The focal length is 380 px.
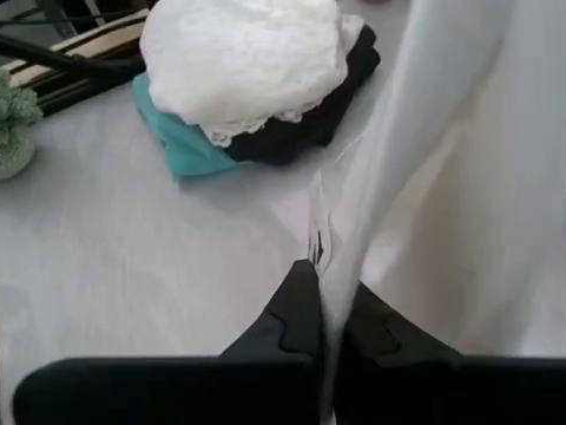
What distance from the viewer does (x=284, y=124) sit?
0.448m

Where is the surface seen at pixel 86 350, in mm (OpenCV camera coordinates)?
(-204, 143, 392)

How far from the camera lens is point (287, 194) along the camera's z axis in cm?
46.2

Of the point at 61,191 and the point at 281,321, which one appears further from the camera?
the point at 61,191

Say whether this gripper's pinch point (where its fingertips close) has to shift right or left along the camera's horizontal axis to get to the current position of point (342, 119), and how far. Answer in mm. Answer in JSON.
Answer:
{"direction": "right", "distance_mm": 69}

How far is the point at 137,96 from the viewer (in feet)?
1.734

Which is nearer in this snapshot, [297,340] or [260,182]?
[297,340]

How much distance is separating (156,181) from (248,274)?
0.606ft

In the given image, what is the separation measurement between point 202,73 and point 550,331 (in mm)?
430

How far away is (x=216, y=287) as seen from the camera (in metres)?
0.411

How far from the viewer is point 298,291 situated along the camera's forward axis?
0.272ft

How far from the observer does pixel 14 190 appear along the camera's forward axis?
51.4 cm

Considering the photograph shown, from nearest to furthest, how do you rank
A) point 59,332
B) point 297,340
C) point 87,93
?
1. point 297,340
2. point 59,332
3. point 87,93

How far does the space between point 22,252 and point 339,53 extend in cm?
44.6

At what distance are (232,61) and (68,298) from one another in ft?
1.049

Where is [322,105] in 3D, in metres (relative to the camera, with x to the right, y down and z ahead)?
(0.047, -0.128, 0.458)

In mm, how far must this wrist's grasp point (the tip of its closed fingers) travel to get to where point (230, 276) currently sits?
318

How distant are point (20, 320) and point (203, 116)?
0.304 metres

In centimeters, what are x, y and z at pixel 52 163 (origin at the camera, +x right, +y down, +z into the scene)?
(-32.4, -6.9, 53.1)

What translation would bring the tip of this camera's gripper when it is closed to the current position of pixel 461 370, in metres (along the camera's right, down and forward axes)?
(0.007, -0.004, -0.073)

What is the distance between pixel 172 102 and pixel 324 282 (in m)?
0.375

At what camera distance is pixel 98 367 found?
0.034 m

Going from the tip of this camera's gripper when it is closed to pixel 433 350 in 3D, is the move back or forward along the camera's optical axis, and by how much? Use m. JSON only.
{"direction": "back", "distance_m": 0.049}

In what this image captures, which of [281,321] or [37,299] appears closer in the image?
[281,321]

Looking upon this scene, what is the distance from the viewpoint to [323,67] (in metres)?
0.420

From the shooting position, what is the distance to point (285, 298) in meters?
0.078

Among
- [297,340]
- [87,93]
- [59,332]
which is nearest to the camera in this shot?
[297,340]
